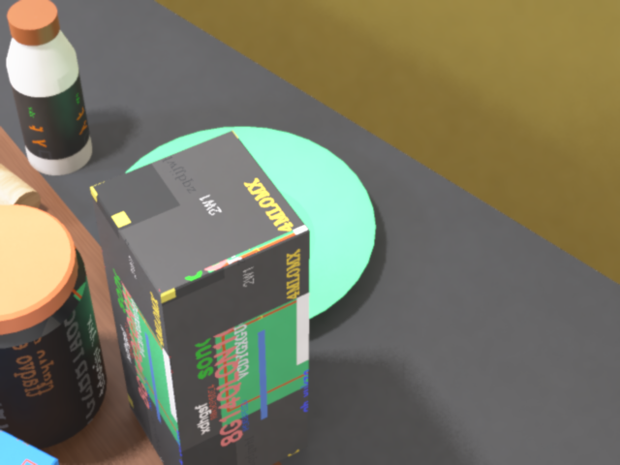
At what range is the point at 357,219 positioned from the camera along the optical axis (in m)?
0.818

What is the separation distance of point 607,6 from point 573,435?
35.0cm

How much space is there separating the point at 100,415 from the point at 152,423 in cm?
5.4

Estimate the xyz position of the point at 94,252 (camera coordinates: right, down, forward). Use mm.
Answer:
(-137, 13, 818)

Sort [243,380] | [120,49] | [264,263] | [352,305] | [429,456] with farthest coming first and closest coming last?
[120,49] → [352,305] → [429,456] → [243,380] → [264,263]

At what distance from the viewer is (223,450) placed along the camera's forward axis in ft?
2.227

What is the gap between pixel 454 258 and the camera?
0.818 metres

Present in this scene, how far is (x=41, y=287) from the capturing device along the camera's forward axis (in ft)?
2.108

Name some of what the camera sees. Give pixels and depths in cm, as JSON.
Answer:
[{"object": "box", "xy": [209, 304], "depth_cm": 58.1}]

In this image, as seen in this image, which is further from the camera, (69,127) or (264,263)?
(69,127)

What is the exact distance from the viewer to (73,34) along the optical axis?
0.954 meters

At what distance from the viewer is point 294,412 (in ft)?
2.265

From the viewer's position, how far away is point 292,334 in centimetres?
63.6

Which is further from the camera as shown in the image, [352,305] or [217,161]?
[352,305]

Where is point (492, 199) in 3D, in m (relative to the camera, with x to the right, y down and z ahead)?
(0.164, -0.030, 1.157)

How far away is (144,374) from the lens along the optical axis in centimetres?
66.2

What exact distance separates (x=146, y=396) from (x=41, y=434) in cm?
7.1

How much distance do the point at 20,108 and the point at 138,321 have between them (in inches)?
10.04
